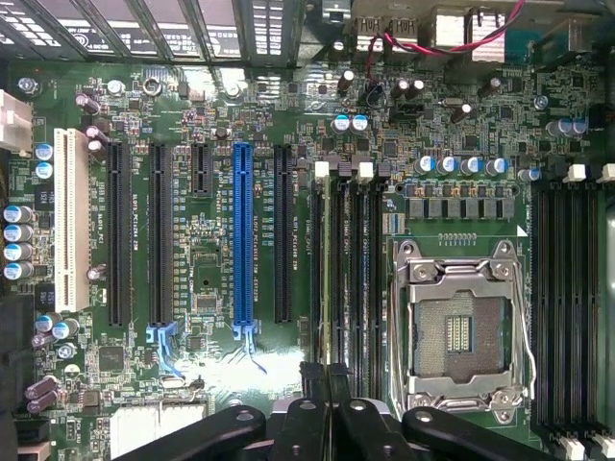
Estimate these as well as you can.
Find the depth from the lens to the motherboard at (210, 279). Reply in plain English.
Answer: The distance between the lens and the motherboard at (210, 279) is 19.6 cm.
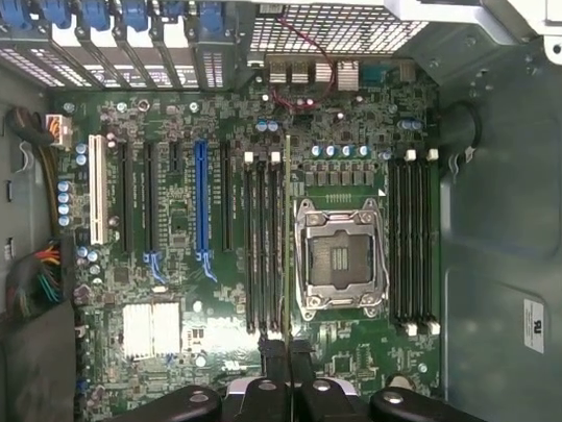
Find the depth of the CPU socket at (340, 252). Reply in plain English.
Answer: The distance between the lens and the CPU socket at (340, 252) is 35.3 cm.
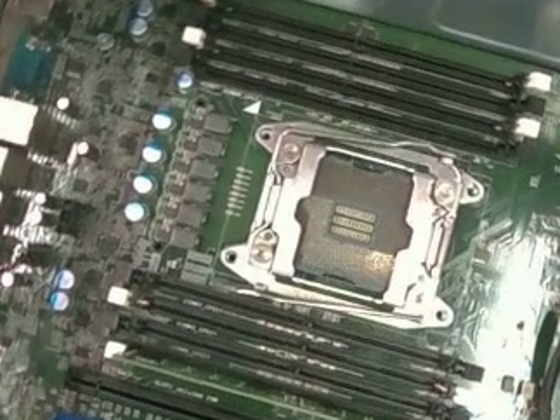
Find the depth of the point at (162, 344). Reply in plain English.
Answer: The distance between the lens and the point at (162, 344) is 29.5 cm.
